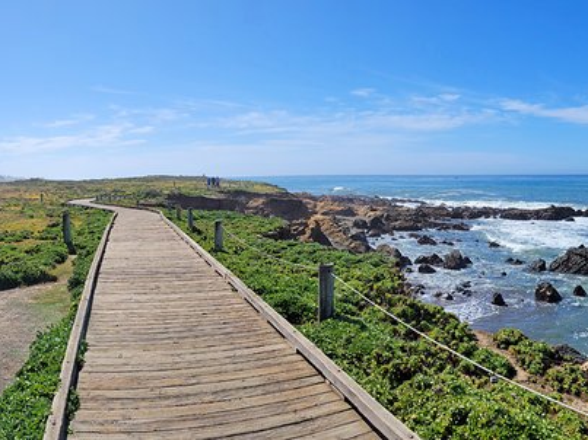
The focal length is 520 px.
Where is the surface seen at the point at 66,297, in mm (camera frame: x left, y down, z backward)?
(5065, 1742, -11028)

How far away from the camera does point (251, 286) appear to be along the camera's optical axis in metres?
11.1

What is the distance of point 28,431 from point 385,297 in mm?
9036

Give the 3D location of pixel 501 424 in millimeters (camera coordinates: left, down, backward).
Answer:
(-2067, 2081, -5604)

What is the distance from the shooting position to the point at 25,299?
10.9m

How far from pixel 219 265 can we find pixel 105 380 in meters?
6.46

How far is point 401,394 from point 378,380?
0.35 metres

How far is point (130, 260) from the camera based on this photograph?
541 inches

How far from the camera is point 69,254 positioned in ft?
53.7

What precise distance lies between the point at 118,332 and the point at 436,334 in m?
6.07

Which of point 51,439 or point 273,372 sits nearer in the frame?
point 51,439

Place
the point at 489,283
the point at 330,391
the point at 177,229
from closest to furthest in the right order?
1. the point at 330,391
2. the point at 177,229
3. the point at 489,283

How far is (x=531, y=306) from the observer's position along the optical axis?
20.2m

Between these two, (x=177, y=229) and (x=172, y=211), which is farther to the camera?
(x=172, y=211)

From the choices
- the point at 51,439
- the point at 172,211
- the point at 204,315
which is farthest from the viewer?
the point at 172,211

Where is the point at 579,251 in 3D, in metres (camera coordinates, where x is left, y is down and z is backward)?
(-14.12, 1.58, -28.20)

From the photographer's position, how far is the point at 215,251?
16.2 metres

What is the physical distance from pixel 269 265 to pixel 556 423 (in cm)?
899

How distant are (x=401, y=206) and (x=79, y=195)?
43.2m

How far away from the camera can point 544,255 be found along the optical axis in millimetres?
33743

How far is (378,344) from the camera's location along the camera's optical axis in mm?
8304

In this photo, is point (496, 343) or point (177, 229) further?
point (177, 229)

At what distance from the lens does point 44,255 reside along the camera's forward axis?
48.9ft
